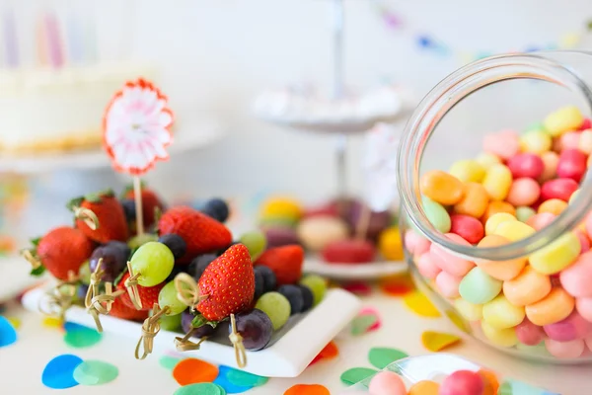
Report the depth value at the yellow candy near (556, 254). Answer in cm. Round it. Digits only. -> 39
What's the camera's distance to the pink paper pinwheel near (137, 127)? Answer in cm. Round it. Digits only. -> 47
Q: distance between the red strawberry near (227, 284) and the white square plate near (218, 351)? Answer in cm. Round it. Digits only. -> 4
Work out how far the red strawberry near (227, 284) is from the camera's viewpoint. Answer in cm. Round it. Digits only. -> 41
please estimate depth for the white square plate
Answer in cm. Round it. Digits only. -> 44
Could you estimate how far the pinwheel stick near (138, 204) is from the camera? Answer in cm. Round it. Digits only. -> 49
